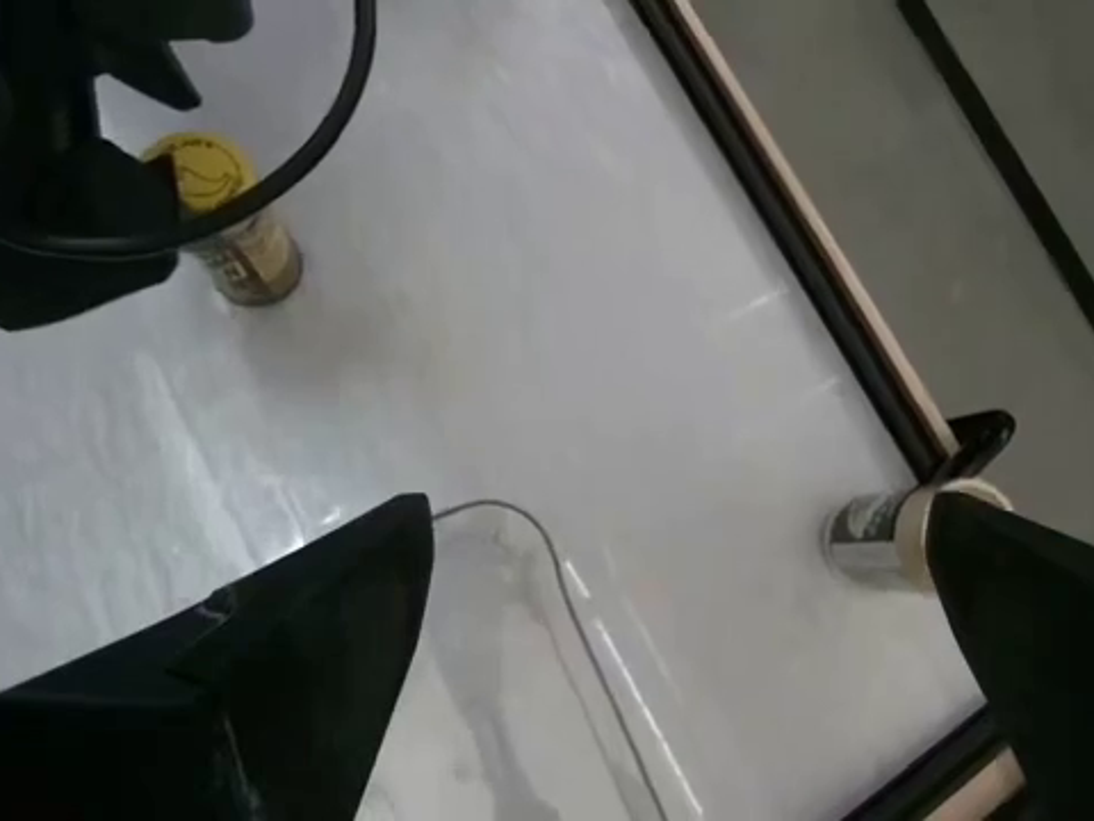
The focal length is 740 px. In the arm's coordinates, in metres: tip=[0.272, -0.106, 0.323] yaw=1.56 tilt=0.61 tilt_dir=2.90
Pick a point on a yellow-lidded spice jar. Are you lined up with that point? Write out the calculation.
Yellow-lidded spice jar: at (249, 254)
Spot straight below the gripper: (550, 571)
Gap right in the picture ≈ -0.159 m
Gap up in the picture ≈ 0.149 m
Picture right, in the arm's axes = (cos(yaw), sin(yaw)) = (cos(1.56), sin(1.56)) = (0.011, 1.000)
Picture up, in the arm's axes = (-sin(yaw), cos(yaw)) = (-1.000, 0.011)
Move = gap right × picture right + gap up × picture up = -0.159 × (0.011, 1.000) + 0.149 × (-1.000, 0.011) = (-0.151, -0.157) m
Goal = tip + move = (0.272, -0.106) + (-0.151, -0.157) = (0.121, -0.263) m
Distance to move = √((-0.151)² + (-0.157)²) = 0.218 m
Lined up (within 0.02 m)? 0.218 ≥ 0.02, so no
